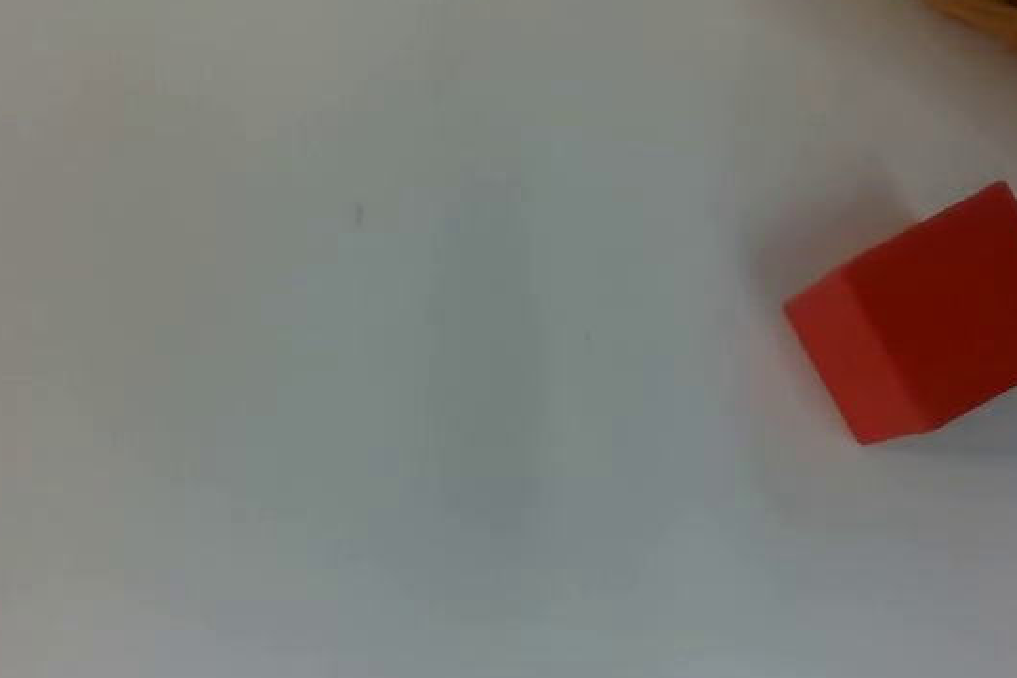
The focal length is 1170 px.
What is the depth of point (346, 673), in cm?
32.9
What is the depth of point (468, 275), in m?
0.341
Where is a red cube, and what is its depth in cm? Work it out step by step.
Pixel: (933, 319)
Endpoints: (891, 237), (981, 405)
Span in the image = √((981 − 891)² + (405 − 237)²) = 191 px
Real span ≈ 4.8 cm
Depth = focal length × real span ÷ span in the image = 1170 × 4.8 ÷ 191 = 29.4 cm
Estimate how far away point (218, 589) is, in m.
0.329
